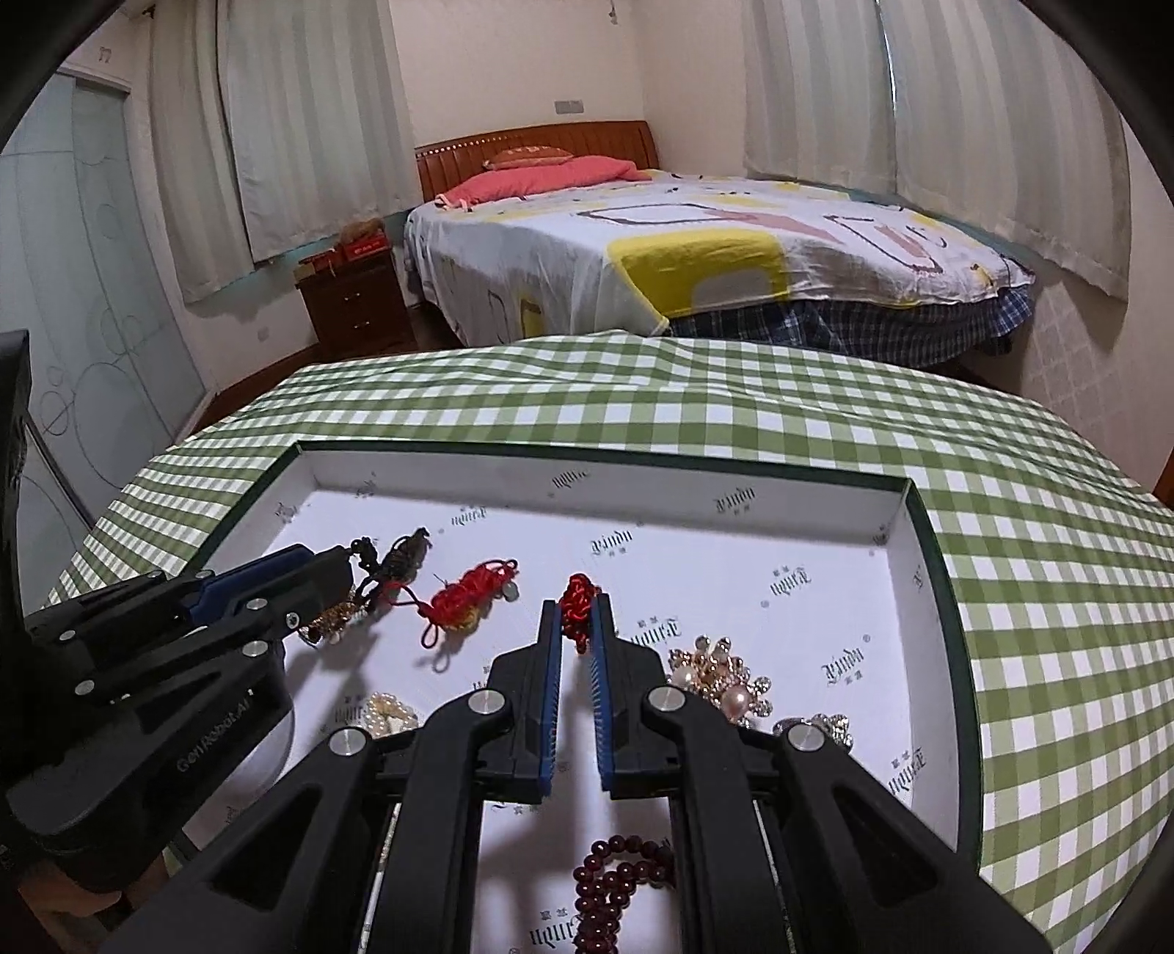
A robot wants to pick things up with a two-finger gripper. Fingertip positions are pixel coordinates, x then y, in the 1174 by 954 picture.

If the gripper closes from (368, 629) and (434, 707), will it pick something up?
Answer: No

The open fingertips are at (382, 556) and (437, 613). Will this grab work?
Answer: No

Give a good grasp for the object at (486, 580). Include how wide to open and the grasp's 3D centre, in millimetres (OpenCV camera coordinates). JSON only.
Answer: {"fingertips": [[451, 572], [507, 622]], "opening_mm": 38, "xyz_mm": [-39, 38, 177]}

